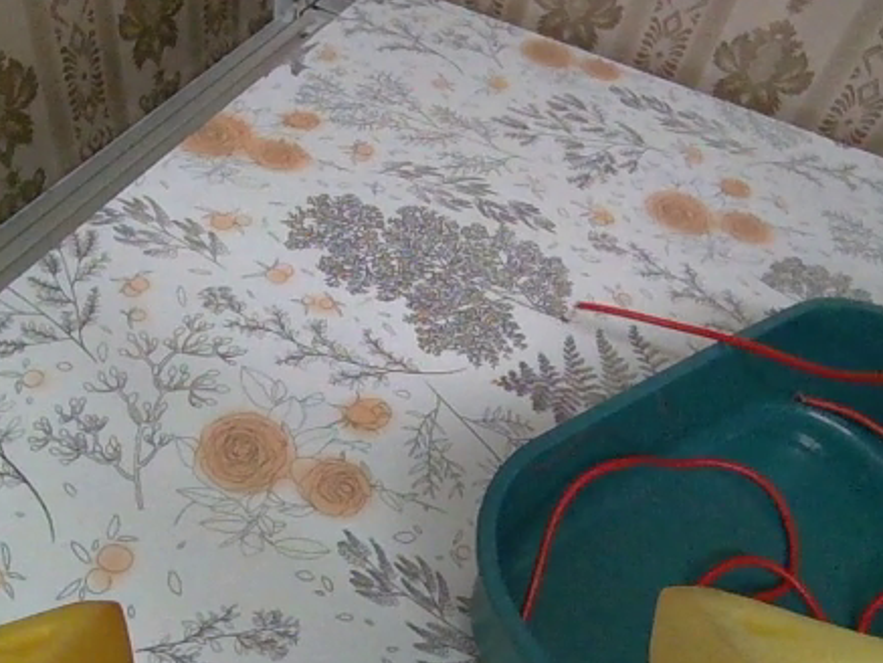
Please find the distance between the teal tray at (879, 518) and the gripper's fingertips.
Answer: 13.0 in.
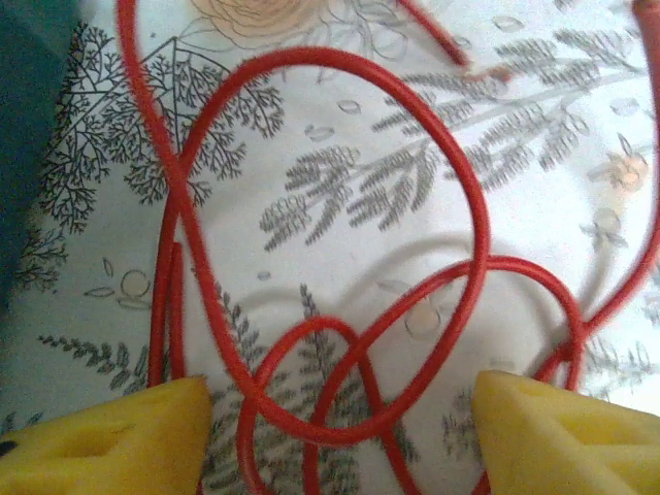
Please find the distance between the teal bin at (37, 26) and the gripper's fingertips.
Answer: 4.3 in.
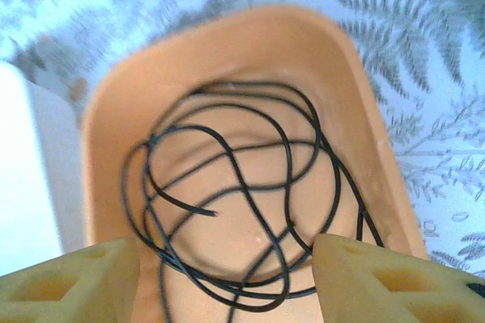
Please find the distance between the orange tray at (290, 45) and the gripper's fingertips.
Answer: 5.6 in.
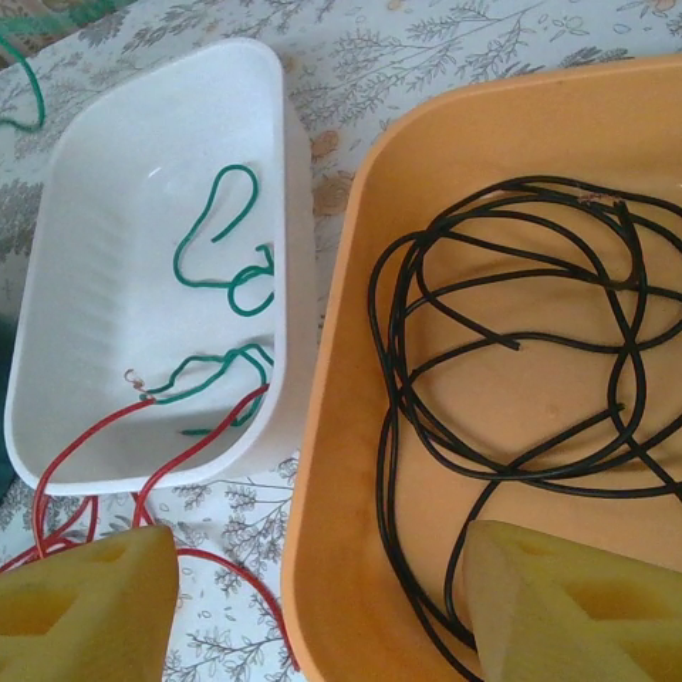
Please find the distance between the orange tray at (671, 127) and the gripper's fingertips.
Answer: 8.7 in.
